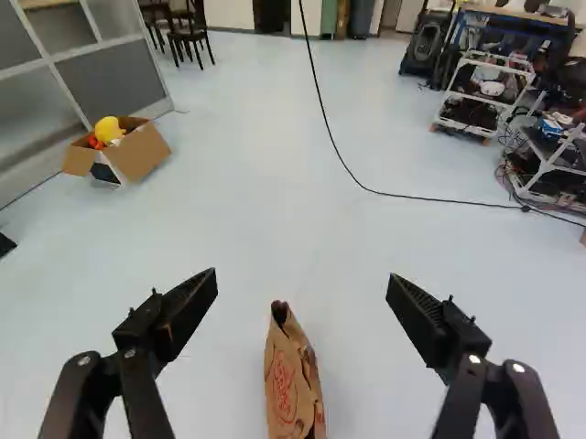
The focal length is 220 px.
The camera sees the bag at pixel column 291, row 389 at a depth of 0.61 meters.
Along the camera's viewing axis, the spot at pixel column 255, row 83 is 3.19 meters out.
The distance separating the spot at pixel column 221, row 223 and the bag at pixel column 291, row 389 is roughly 1.01 meters.
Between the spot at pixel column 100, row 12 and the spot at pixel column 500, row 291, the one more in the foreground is the spot at pixel column 500, row 291.
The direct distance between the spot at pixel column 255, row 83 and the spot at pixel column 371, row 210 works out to 2.88 meters.
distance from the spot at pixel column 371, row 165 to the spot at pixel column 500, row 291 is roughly 1.17 meters
